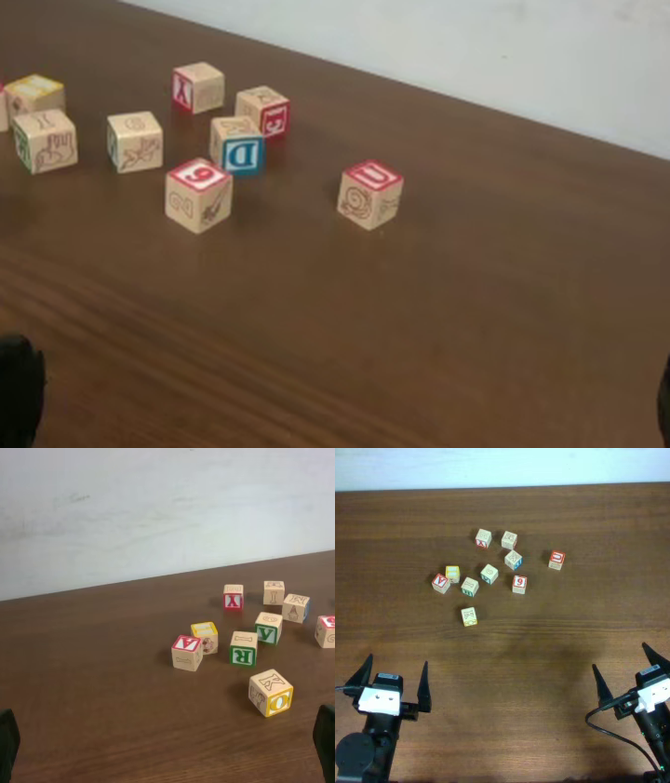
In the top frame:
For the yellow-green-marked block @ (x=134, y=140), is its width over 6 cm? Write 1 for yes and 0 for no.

0

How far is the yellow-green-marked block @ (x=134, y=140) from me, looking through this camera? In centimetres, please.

43.2 cm

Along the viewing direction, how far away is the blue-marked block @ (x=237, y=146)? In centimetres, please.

44.9 cm

